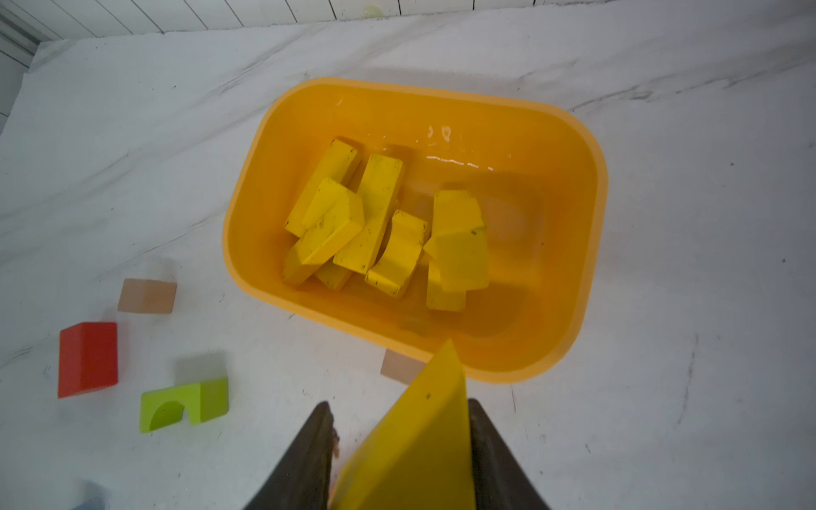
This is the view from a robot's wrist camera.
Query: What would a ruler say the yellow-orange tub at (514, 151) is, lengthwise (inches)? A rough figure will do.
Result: 10
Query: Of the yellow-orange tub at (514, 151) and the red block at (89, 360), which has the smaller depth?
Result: yellow-orange tub
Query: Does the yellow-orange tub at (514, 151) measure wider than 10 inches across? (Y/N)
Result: N.
